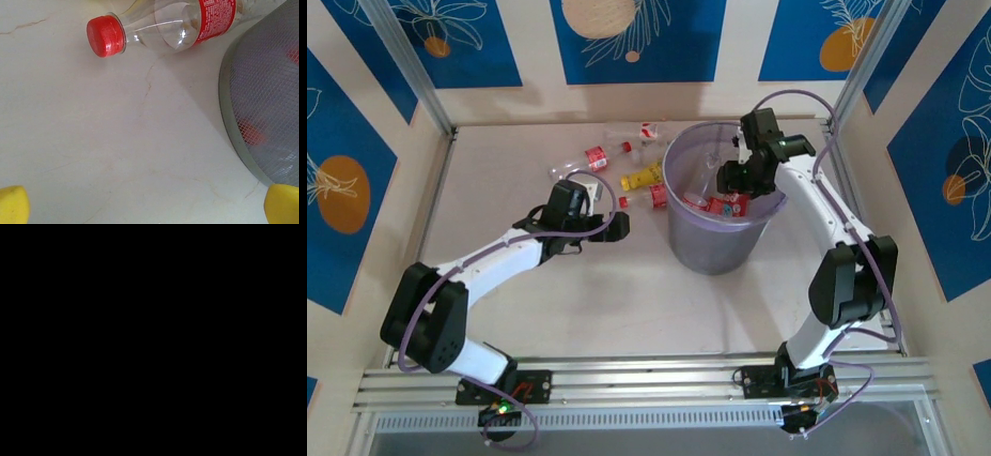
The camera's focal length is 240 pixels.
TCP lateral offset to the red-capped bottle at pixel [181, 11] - right by 29 mm
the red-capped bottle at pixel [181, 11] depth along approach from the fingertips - 137 mm
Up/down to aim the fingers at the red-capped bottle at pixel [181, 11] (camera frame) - up
